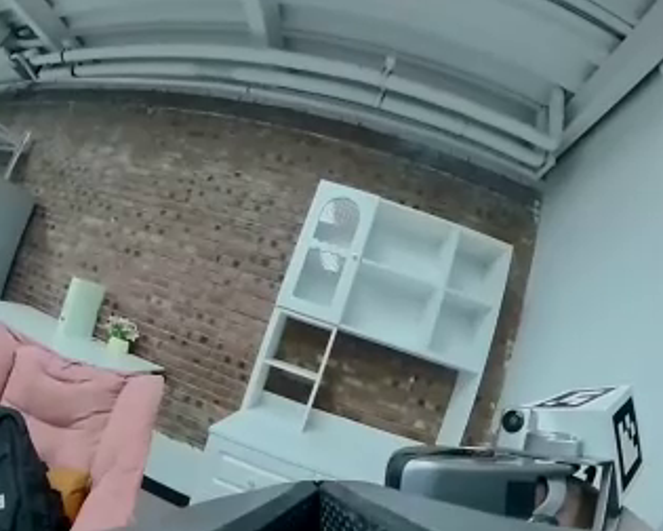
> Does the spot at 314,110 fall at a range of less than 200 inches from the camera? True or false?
true
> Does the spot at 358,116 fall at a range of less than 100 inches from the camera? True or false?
true
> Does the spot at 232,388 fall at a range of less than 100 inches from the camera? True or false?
true
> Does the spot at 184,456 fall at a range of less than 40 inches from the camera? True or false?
false
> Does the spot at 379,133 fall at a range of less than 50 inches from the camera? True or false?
false
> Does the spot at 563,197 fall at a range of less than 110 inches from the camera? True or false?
true
